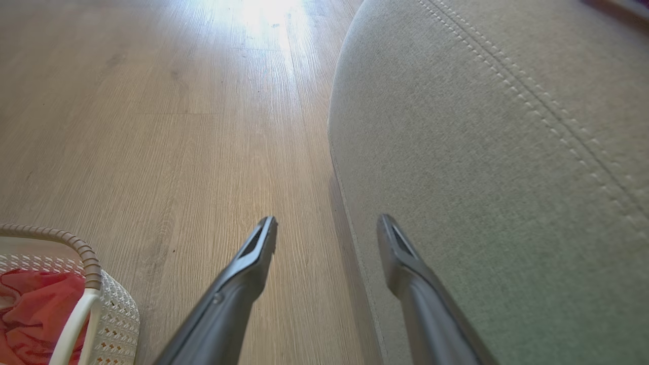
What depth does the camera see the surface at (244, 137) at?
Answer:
Roughly 0.526 m from the viewpoint.
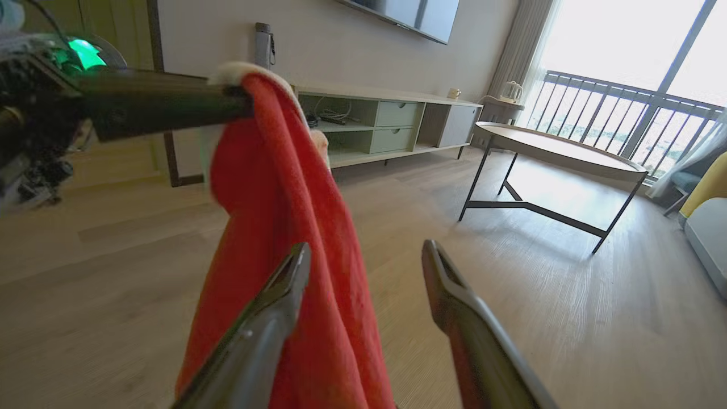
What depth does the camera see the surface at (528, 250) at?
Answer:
Roughly 1.303 m from the viewpoint.
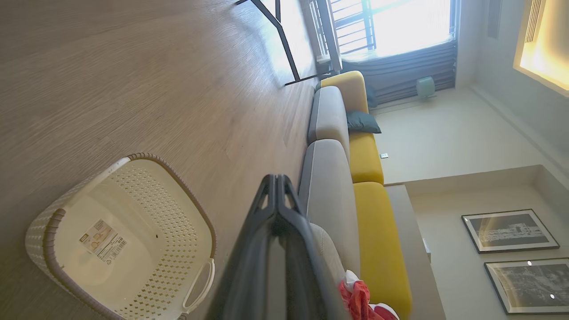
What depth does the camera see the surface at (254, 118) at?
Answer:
Roughly 1.154 m from the viewpoint.
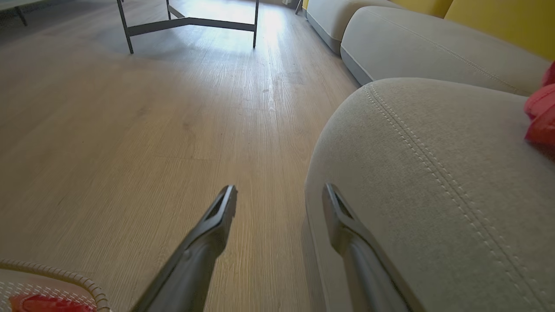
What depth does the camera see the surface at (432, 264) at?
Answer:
Roughly 0.135 m from the viewpoint.
